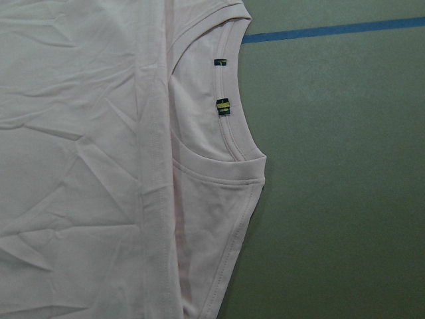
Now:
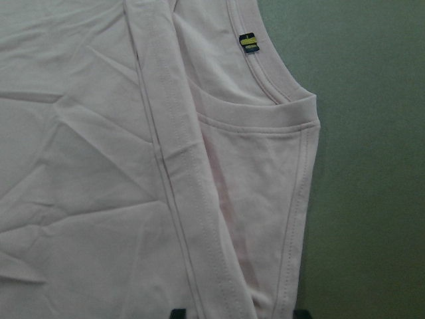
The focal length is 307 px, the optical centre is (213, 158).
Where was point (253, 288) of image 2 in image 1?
[187, 300]
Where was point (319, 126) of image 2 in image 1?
[262, 183]
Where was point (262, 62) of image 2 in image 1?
[231, 123]
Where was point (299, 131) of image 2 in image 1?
[247, 184]
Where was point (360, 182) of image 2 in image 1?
[287, 233]
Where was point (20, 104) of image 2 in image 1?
[54, 139]
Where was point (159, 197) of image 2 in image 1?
[135, 222]
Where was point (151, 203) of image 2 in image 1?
[128, 226]
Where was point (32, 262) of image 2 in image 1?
[45, 254]
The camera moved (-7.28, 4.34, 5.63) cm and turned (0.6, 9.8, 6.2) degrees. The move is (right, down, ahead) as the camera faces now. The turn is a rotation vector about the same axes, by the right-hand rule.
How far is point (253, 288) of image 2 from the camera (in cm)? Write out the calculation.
Match in image 1: (187, 300)
Lens distortion: small
With the camera's turn undone = (187, 300) rotated by (-0.6, -9.8, -6.2) degrees = (149, 313)
Shift in x = 149 − 253 = -104 px
Pixels from centre = 149 − 213 = -64 px
Depth = (focal length × move right − pixels from centre × move ahead) ÷ shift = (307 × (-7.28) − (-64) × 5.63) ÷ (-104) = (-2234.96 − (-360.32)) ÷ (-104) = -1874.64 ÷ (-104) = 18.0 cm
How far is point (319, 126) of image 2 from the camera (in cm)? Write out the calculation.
Match in image 1: (262, 183)
Lens distortion: small
With the camera's turn undone = (262, 183) rotated by (-0.6, -9.8, -6.2) degrees = (212, 183)
Shift in x = 212 − 319 = -107 px
Pixels from centre = 212 − 213 = -1 px
Depth = (focal length × move right − pixels from centre × move ahead) ÷ shift = (307 × (-7.28) − (-1) × 5.63) ÷ (-107) = (-2234.96 − (-5.63)) ÷ (-107) = -2229.33 ÷ (-107) = 20.8 cm
